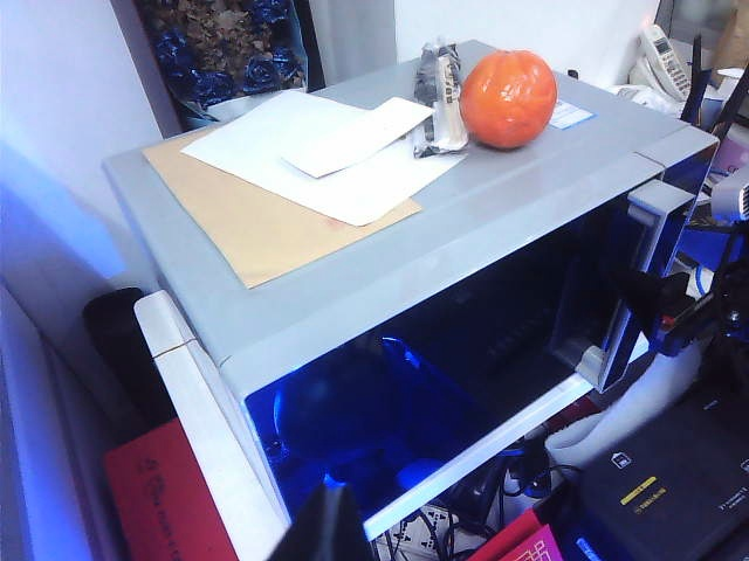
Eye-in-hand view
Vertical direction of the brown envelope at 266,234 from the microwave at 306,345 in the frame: up
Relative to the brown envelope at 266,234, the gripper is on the right.
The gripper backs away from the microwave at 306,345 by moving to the right.
